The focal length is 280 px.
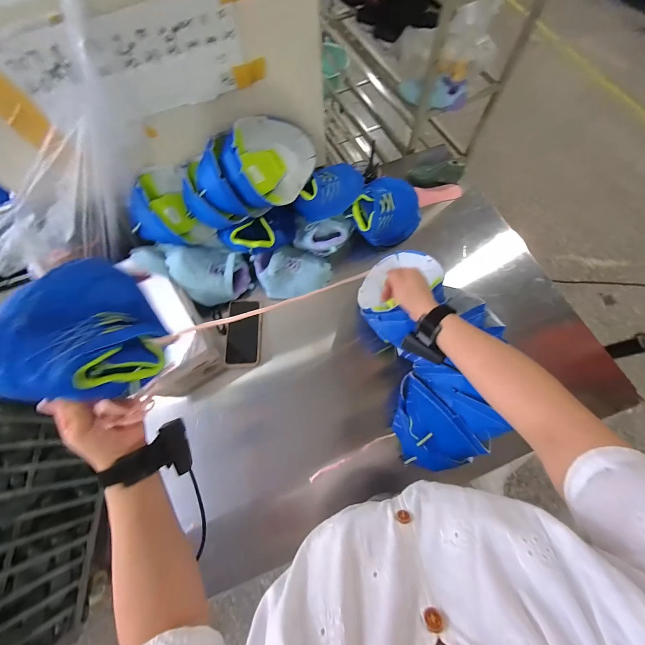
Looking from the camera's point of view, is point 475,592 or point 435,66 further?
point 435,66

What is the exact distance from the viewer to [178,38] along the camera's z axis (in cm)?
44.1

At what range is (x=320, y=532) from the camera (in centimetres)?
27.4

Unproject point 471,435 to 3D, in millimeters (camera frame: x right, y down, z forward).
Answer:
(248, 188, 469)

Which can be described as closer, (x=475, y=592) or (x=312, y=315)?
(x=475, y=592)

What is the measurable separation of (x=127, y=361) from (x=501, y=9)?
1231 millimetres

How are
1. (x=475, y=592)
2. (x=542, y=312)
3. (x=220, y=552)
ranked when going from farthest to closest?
1. (x=542, y=312)
2. (x=220, y=552)
3. (x=475, y=592)

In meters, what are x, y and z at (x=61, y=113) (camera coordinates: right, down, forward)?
(-0.428, -0.343, 0.464)

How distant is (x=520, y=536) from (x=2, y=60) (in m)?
0.809

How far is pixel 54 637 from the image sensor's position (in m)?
0.930

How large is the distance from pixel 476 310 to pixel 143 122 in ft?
2.356

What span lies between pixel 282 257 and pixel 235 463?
0.469 metres

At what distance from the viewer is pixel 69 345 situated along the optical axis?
311 millimetres

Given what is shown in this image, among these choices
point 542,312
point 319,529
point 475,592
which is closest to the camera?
point 475,592

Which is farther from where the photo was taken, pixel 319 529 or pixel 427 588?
pixel 319 529

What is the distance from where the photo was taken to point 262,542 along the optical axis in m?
0.568

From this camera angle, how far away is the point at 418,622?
0.622ft

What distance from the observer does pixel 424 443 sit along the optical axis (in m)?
0.492

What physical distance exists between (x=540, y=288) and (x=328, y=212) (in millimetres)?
531

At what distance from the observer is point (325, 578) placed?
0.222 metres

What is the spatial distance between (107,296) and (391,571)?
0.454 m

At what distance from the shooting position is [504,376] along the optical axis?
334 millimetres

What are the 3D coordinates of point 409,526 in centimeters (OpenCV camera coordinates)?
(7.7, 18.0, 25.0)
